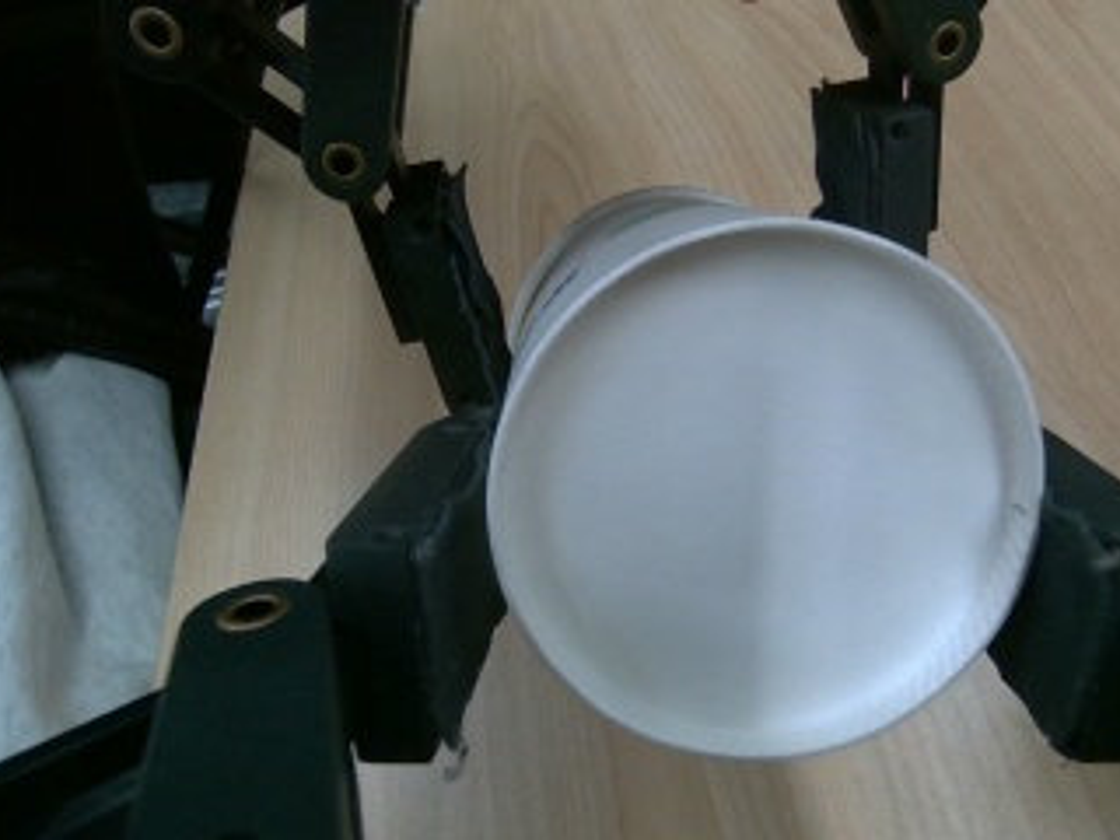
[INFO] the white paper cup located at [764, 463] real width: 53mm
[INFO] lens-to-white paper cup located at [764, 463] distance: 74mm
